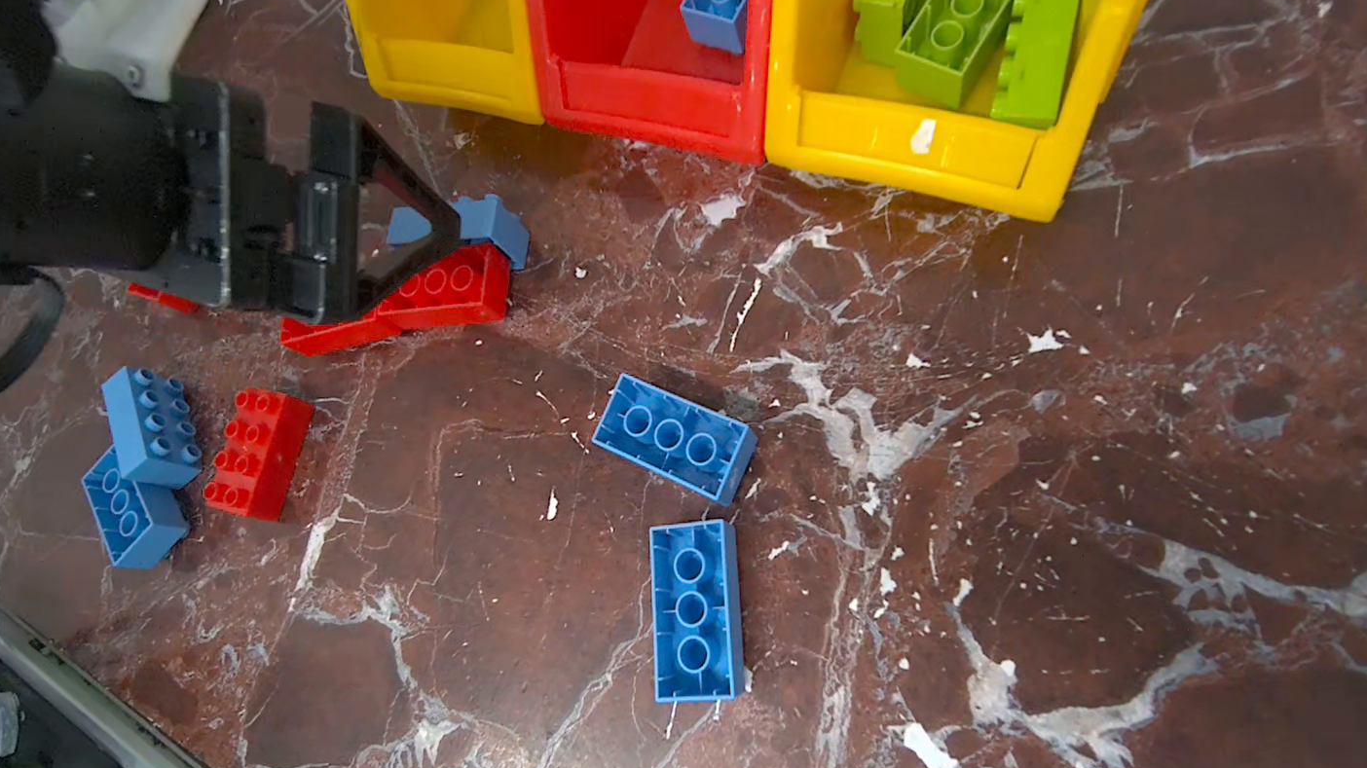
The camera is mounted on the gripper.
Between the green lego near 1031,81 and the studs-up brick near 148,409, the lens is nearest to the green lego.
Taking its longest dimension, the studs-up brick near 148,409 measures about 6.8 cm.
